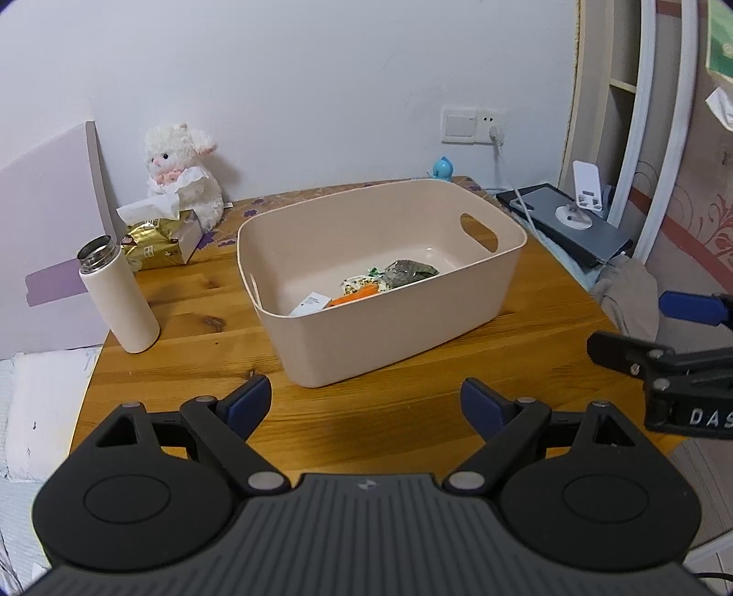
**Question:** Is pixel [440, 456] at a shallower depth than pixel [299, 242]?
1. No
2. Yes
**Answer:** 2. Yes

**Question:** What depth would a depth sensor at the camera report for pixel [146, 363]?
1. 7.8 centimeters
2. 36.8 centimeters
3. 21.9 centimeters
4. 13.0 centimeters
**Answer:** 2. 36.8 centimeters

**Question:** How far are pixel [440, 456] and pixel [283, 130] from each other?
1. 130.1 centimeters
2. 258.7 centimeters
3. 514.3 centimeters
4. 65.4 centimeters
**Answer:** 4. 65.4 centimeters

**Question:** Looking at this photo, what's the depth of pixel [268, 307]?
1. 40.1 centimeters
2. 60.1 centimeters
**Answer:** 1. 40.1 centimeters

